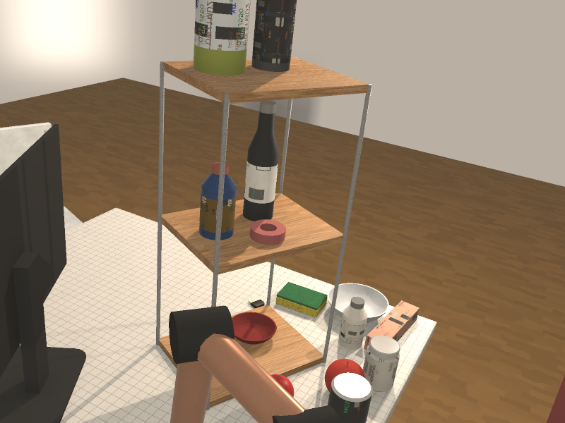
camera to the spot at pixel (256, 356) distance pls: 1254 mm
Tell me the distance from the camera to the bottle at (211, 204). 1052 mm
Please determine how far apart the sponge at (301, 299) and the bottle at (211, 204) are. 482 mm
